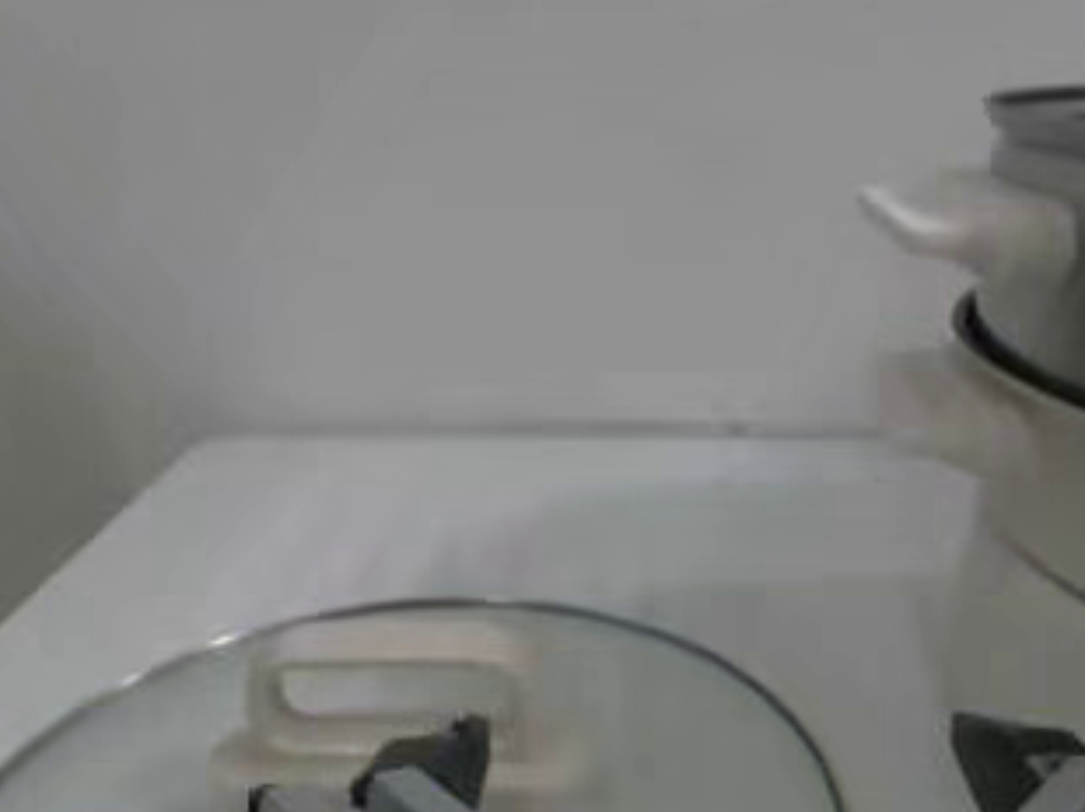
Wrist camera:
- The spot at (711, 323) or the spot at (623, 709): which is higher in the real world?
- The spot at (711, 323)
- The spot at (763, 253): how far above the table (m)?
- 0.113 m
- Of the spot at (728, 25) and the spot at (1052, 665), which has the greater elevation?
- The spot at (728, 25)
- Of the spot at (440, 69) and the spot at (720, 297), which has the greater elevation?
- The spot at (440, 69)
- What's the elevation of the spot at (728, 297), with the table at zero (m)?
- 0.086 m
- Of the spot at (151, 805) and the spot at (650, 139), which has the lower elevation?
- The spot at (151, 805)
